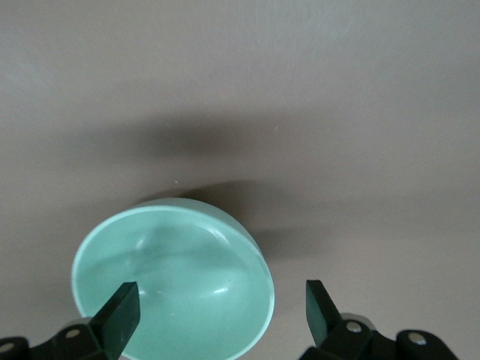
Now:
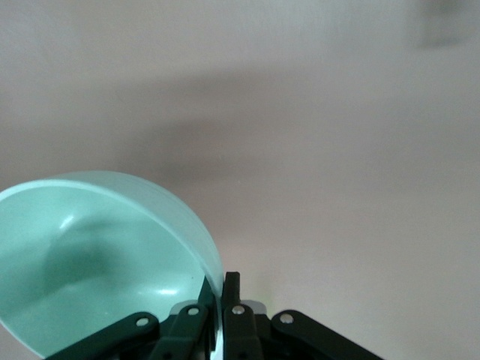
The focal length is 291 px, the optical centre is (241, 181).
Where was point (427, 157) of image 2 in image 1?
out of view
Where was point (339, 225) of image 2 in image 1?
[402, 305]
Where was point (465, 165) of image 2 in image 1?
out of view
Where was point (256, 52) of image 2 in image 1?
out of view
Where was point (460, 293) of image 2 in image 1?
out of view
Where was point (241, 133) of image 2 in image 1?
[211, 140]
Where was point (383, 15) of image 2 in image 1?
out of view
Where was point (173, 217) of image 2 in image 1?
moved
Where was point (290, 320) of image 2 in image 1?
on the gripper
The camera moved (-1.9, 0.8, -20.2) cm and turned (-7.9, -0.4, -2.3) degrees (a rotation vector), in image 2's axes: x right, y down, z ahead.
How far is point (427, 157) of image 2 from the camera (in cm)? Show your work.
In image 1: out of view, so can't triangulate
Depth by eye ≈ 40.5 cm
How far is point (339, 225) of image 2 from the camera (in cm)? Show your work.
In image 1: (402, 305)
Lens distortion: small
Corrected for the turn = (402, 305) rotated by (7.9, 0.4, 2.3) degrees = (393, 266)
Shift in x = 393 - 339 = 54 px
Pixels from centre = 393 - 241 = 152 px
Depth = (focal length * move right - pixels from centre * move ahead) / shift = (291 * (-1.9) - 152 * (-20.2)) / 54 = (-552.9 - (-3070.4)) / 54 = 2517.5 / 54 = 46.6 cm
